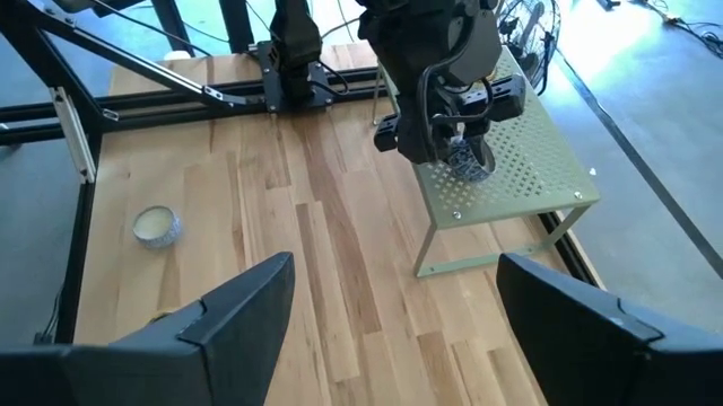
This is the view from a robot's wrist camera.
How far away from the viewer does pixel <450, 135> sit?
About 38.4 centimetres
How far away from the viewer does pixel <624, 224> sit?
About 170.9 centimetres
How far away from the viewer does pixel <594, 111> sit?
About 211.8 centimetres
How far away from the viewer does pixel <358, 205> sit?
About 62.7 centimetres
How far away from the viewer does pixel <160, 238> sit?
About 53.7 centimetres
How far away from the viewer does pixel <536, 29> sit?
About 172.4 centimetres
